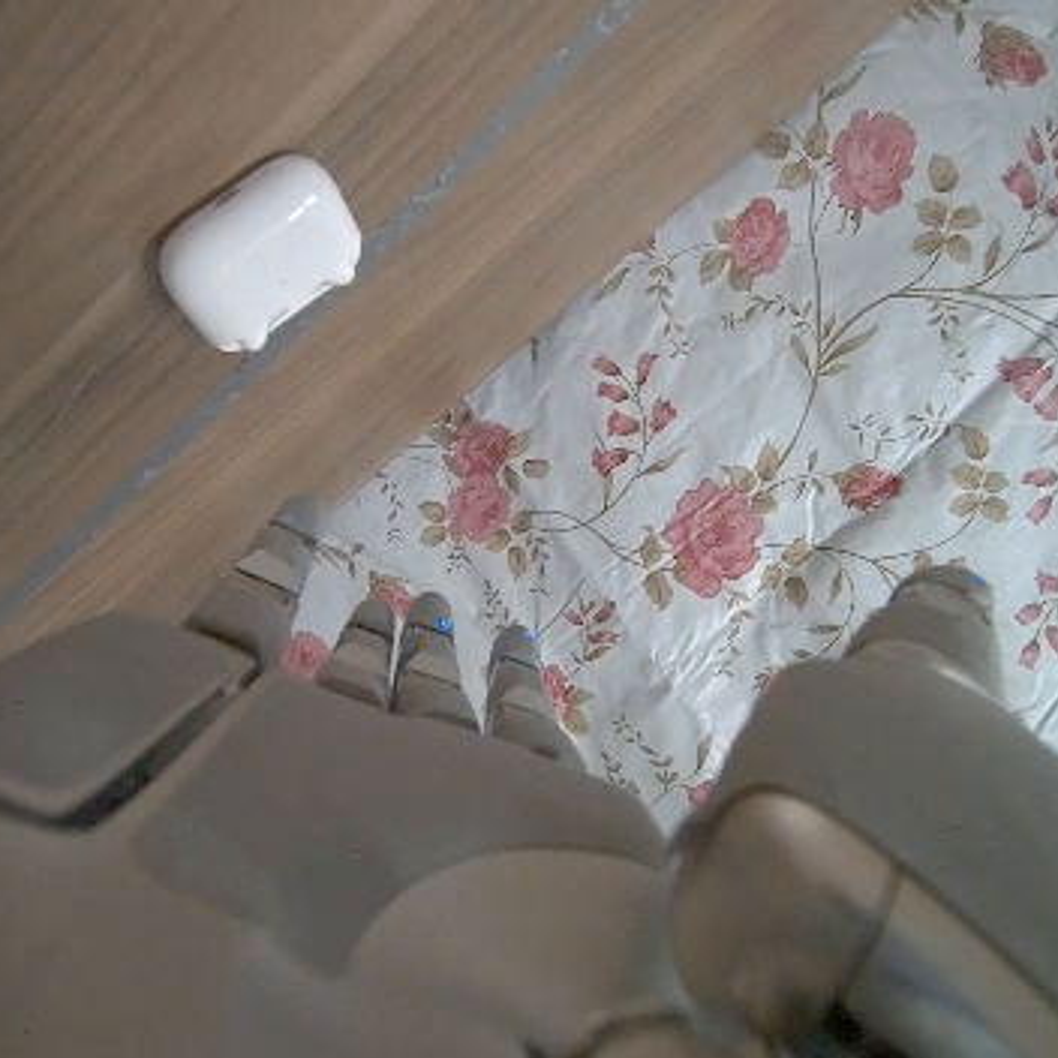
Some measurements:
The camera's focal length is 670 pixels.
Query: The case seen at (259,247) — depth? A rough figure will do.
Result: 0.20 meters.
